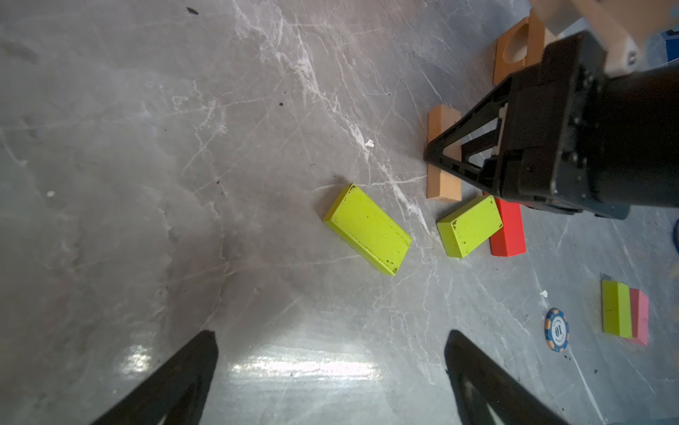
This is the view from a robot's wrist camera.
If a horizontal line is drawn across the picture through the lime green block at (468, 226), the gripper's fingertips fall below it.
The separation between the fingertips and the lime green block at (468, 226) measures 16 cm.
